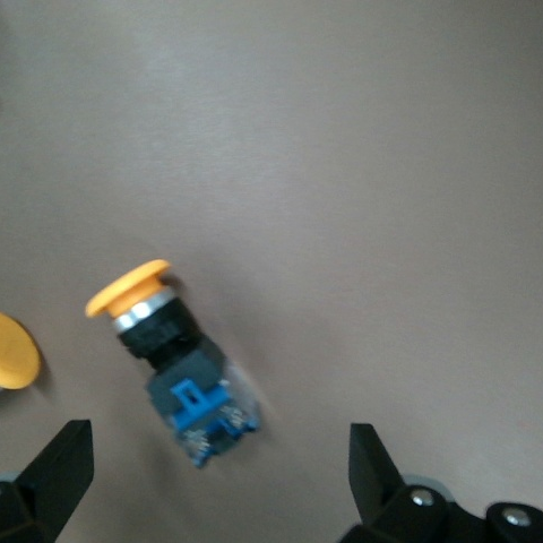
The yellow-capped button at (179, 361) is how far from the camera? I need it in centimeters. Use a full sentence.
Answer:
Measured from the camera, the yellow-capped button at (179, 361) is 16.7 centimetres away.
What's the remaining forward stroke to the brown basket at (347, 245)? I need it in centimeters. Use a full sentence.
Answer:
I can't see the brown basket here.
